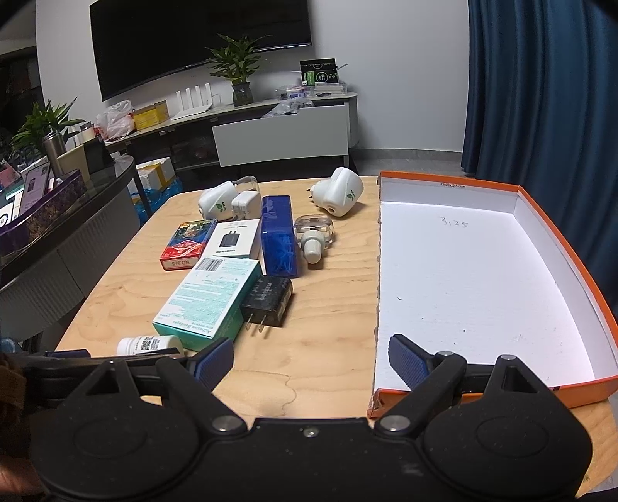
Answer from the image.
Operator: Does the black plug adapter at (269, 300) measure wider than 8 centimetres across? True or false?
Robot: False
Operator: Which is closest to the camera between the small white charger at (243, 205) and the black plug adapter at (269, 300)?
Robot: The black plug adapter
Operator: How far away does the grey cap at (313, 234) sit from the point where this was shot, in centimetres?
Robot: Approximately 30.2 centimetres
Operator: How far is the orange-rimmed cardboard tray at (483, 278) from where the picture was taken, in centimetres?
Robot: Approximately 25.7 centimetres
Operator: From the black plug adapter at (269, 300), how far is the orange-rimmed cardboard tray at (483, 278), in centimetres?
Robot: Approximately 21.3 centimetres
